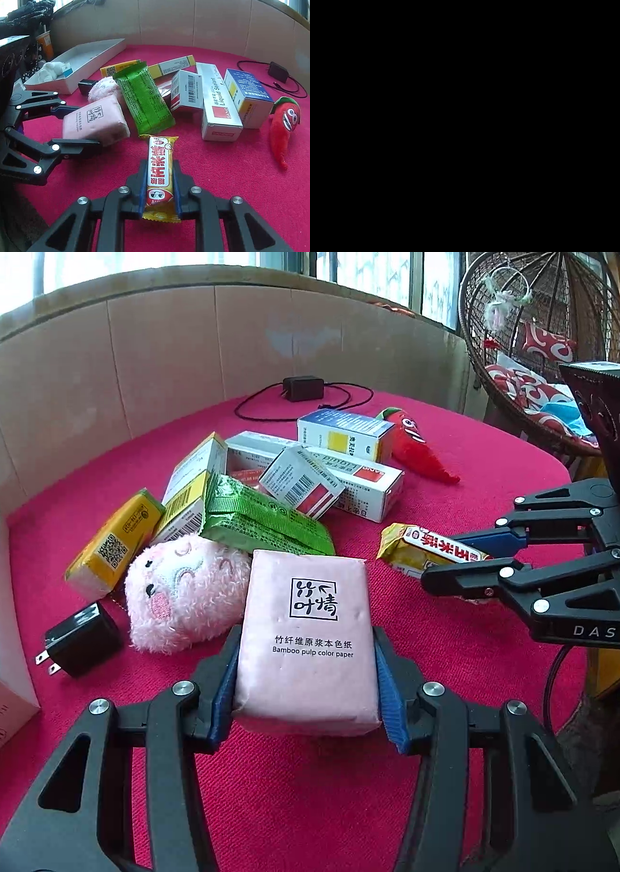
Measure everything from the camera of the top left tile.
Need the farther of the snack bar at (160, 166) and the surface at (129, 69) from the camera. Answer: surface at (129, 69)
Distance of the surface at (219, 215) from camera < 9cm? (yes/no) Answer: yes
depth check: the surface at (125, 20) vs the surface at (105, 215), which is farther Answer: surface at (125, 20)
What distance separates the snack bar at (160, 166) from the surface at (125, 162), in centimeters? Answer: 5.4
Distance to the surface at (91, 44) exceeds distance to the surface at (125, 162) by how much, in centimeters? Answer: 30.6
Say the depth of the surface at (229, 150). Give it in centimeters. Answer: 14.3
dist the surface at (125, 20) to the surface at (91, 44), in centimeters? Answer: 16.6
